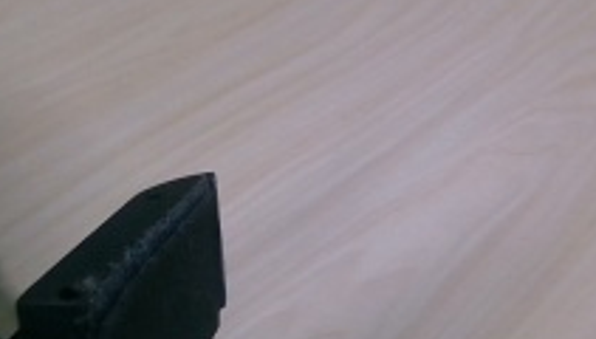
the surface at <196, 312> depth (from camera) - 9.2 cm.
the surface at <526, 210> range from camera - 27.6 cm.
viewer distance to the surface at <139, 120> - 31.7 cm.
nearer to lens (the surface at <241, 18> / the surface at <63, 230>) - The surface at <63, 230>.
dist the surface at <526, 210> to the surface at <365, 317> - 9.2 cm.
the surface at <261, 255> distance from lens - 27.2 cm.
